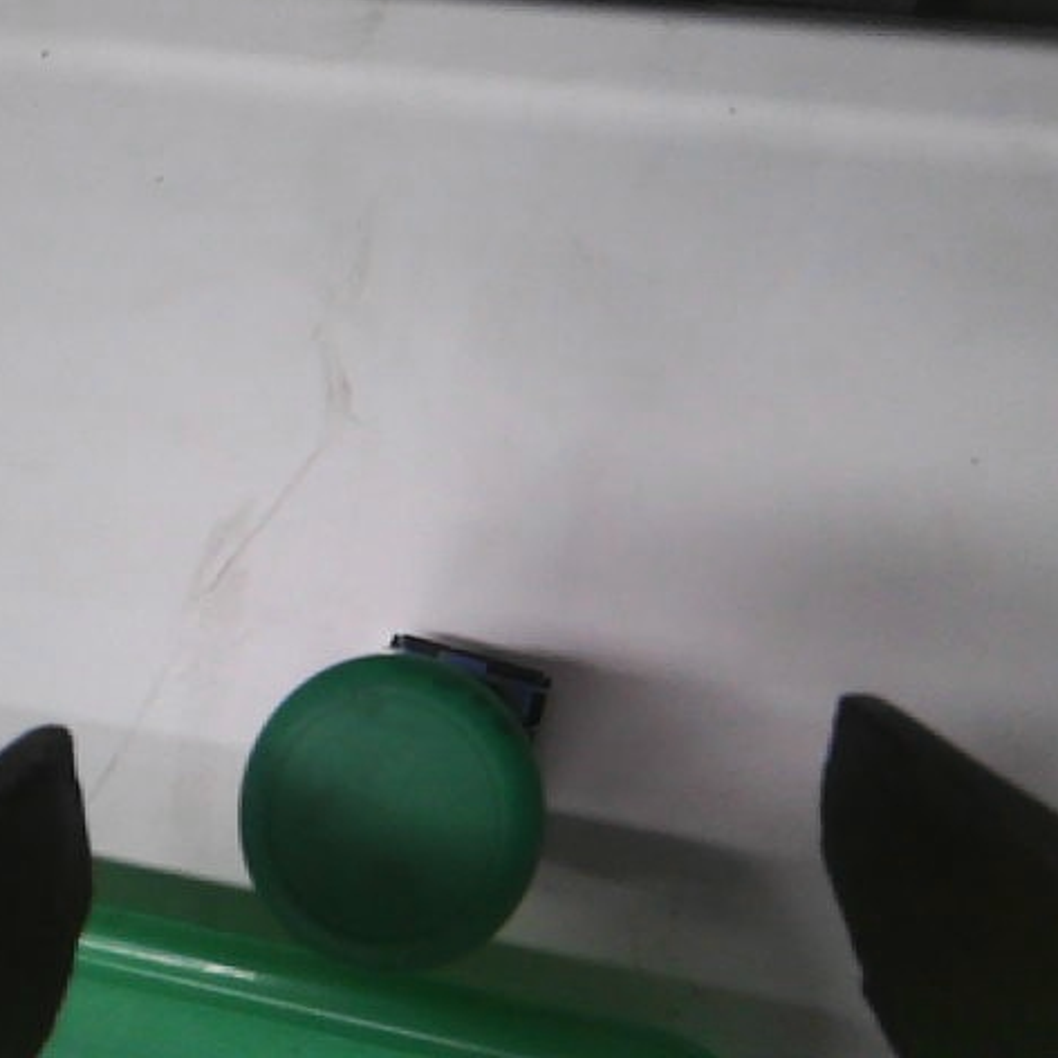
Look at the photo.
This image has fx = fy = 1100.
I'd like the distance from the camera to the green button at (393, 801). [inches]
Around 5.4 in
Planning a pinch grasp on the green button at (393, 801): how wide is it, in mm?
Around 38 mm
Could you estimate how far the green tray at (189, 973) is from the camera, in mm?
Around 185 mm
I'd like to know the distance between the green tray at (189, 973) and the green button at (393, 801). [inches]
Around 2.9 in
